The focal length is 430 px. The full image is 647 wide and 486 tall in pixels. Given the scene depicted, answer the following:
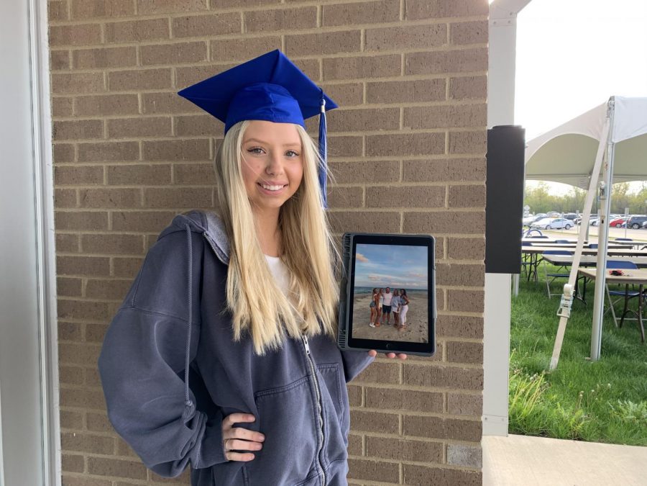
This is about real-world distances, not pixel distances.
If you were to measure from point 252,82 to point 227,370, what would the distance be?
915 millimetres

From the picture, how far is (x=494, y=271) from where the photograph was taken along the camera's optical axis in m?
1.86

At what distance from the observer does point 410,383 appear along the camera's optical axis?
6.38 ft

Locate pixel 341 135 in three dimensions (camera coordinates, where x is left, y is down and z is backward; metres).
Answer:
(-0.08, -0.48, -1.92)

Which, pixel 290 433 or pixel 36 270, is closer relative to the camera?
pixel 290 433

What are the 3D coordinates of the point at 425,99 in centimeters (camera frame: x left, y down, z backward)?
(-44, -62, -184)

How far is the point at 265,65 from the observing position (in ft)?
4.36

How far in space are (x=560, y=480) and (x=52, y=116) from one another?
149 inches

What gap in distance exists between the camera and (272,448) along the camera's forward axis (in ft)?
4.28

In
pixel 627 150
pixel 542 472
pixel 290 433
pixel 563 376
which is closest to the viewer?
pixel 290 433

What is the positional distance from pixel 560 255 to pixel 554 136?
2.86m

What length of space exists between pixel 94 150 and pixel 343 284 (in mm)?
1453

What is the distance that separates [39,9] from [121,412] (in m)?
1.98

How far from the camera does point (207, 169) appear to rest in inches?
78.8

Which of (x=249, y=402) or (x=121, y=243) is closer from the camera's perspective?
(x=249, y=402)

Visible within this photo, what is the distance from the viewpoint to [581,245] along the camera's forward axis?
13.3ft

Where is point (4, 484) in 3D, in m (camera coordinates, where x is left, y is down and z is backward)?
(1.47, 1.12, -1.97)

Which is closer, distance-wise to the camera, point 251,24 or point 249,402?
point 249,402

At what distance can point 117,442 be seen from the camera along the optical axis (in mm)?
2152

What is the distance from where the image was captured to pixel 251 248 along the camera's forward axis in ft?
4.36

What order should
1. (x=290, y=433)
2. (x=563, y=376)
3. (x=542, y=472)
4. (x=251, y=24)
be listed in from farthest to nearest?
(x=563, y=376) → (x=542, y=472) → (x=251, y=24) → (x=290, y=433)

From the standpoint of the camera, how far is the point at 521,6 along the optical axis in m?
2.62

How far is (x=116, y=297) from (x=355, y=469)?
1426 mm
